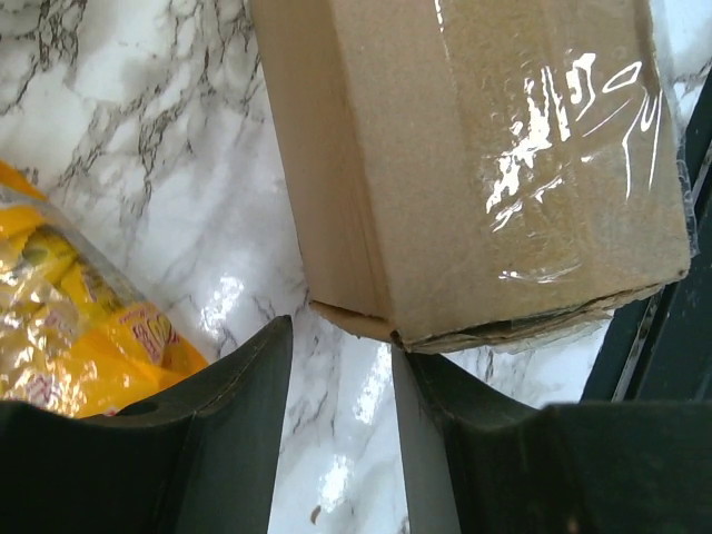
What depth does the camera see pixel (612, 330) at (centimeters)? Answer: I'd estimate 29.2 cm.
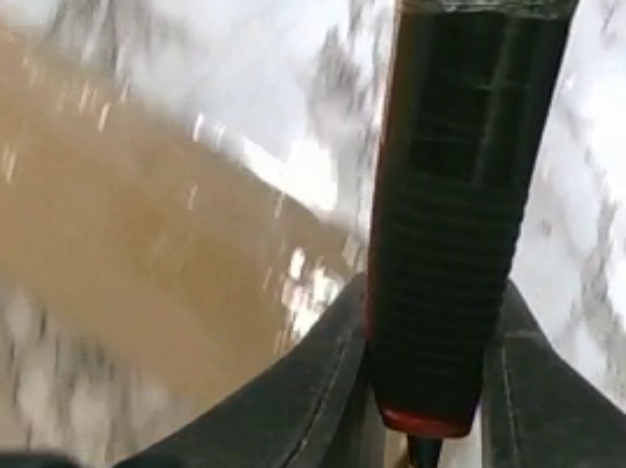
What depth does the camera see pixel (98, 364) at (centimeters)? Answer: I'd estimate 43.8 cm.
